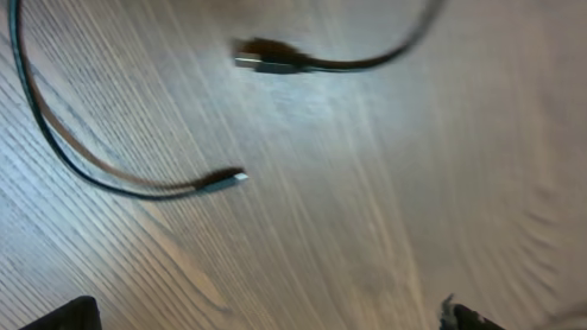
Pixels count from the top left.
Query: What's the depth of point (120, 97) in this frame? Roughly is fine.
Result: 23 cm
Query: Depth of point (221, 304) from the viewer? Roughly is fine.
Result: 32 cm
Query: Less than 35 cm between the lens and point (12, 184)? True or false?
Result: true
Query: distance camera point (461, 329)
Roughly is fine.
Result: 8 cm
